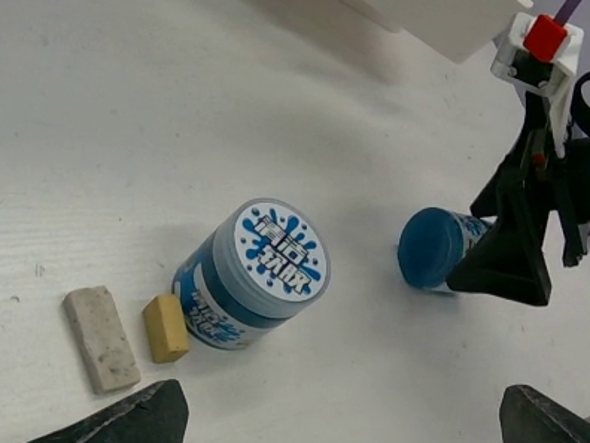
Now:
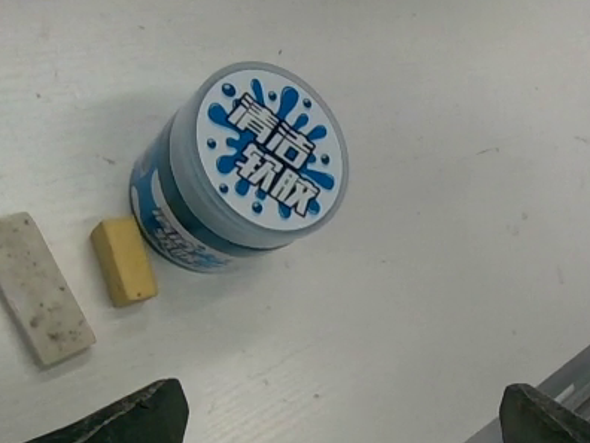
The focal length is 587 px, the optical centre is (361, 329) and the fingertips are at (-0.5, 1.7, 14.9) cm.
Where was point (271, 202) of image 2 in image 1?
[279, 281]
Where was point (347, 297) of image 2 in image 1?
[325, 384]
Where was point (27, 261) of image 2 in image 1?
[102, 317]
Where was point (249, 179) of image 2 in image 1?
[265, 265]
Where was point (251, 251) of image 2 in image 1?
[260, 320]
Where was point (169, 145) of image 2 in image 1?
[212, 244]
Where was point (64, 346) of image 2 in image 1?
[119, 379]
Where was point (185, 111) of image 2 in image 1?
[226, 222]
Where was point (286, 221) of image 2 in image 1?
[288, 295]
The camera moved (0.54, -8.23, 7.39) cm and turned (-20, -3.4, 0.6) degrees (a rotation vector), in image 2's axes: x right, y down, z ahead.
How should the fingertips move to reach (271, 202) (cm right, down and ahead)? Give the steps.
Same point in image 1: (279, 281)
Lens distortion: small
With the camera's turn undone = (279, 281) rotated by (20, 3.4, -0.6) degrees = (307, 61)
Parallax in y = 61 − 202 = -141 px
Pixels from centre = 61 − 329 = -268 px
Depth = (focal length × move down − pixels from centre × move ahead) ÷ parallax = (587 × (-8.23) − (-268) × 7.39) ÷ (-141) = (-4831.01 − (-1980.52)) ÷ (-141) = -2850.49 ÷ (-141) = 20.2 cm
Right of the camera = (x − centre x) × depth ÷ focal length = (271 − 361) × 20.2 ÷ 587 = -3.1 cm
Down from the camera = (y − centre y) × depth ÷ focal length = (202 − 329) × 20.2 ÷ 587 = -4.4 cm
From the fingertips = (right, down, depth) − fingertips = (-3.1, -4.4, 20.2) − (-0.5, 1.7, 14.9) = (-2.6, -6.1, 5.3) cm
If I closed now, would that point be between the fingertips? no
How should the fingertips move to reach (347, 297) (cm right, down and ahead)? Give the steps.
Same point in image 1: (325, 384)
Lens distortion: small
With the camera's turn undone = (325, 384) rotated by (20, 3.4, -0.6) degrees = (359, 176)
Parallax in y = 176 − 297 = -121 px
Pixels from centre = 176 − 329 = -153 px
Depth = (focal length × move down − pixels from centre × move ahead) ÷ parallax = (587 × (-8.23) − (-153) × 7.39) ÷ (-121) = (-4831.01 − (-1130.67)) ÷ (-121) = -3700.34 ÷ (-121) = 30.6 cm
Right of the camera = (x − centre x) × depth ÷ focal length = (347 − 361) × 30.6 ÷ 587 = -0.7 cm
Down from the camera = (y − centre y) × depth ÷ focal length = (297 − 329) × 30.6 ÷ 587 = -1.7 cm
From the fingertips = (right, down, depth) − fingertips = (-0.7, -1.7, 30.6) − (-0.5, 1.7, 14.9) = (-0.2, -3.4, 15.7) cm
If I closed now, would that point be between the fingertips? no
